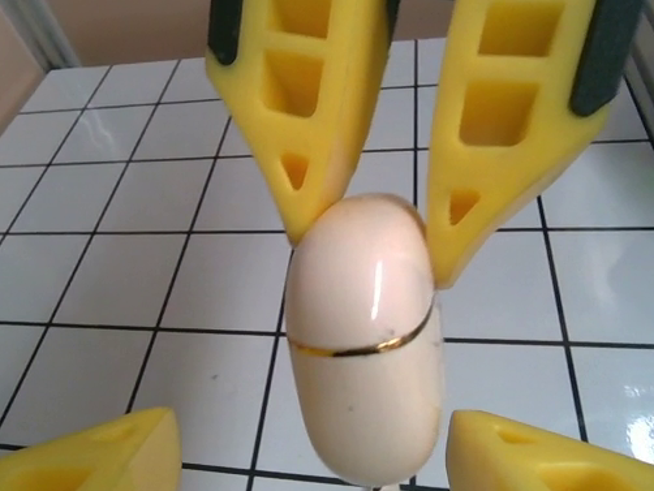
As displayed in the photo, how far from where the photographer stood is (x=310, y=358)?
75mm

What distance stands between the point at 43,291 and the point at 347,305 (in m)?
0.45

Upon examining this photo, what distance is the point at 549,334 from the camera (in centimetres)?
35.5

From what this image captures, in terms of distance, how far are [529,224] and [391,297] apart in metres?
0.38

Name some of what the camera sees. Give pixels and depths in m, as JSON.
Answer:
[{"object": "charging case", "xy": [360, 324], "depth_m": 0.070}]

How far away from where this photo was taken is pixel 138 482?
71 millimetres

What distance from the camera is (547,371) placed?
13.36 inches

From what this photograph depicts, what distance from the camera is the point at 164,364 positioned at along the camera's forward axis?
0.38m

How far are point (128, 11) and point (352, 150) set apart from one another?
713 mm

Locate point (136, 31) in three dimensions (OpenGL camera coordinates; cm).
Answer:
(-26.9, 30.1, -71.2)

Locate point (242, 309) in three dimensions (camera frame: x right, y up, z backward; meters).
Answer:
(-0.066, -0.050, -0.403)

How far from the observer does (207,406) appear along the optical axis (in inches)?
14.02

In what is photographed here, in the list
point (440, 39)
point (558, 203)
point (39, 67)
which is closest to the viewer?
point (558, 203)

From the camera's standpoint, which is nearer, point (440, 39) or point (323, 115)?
point (323, 115)

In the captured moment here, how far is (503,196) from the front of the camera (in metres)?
0.08

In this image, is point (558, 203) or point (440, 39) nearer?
point (558, 203)

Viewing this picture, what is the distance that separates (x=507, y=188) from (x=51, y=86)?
29.02 inches

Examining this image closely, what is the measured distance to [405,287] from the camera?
0.239ft
